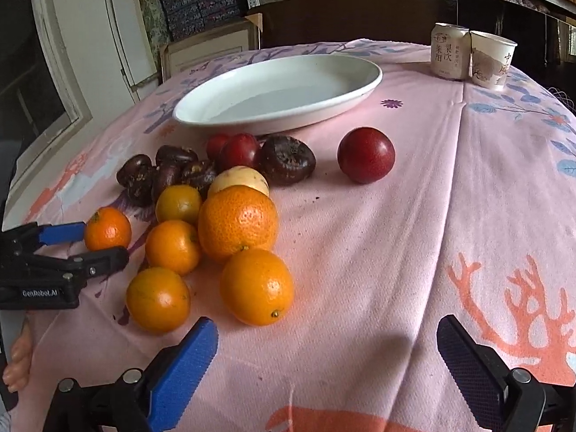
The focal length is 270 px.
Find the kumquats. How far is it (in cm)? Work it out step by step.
Location: (255, 285)
Endpoints: (239, 252), (274, 322)
Size in the image = sqrt((274 - 239)^2 + (322 - 252)^2) = 78 px
Physical size ≈ 3.7 cm
Depth = focal length * physical size / size in the image = 270 * 3.7 / 78 = 12.8 cm
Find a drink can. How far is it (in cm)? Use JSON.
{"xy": [448, 52], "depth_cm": 30.6}
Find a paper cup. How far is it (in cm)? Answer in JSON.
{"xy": [491, 59], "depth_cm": 27.2}
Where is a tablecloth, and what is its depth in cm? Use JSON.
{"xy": [482, 214], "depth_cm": 16.3}
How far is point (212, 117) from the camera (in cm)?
29.6
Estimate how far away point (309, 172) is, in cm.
19.8
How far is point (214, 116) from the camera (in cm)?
30.0
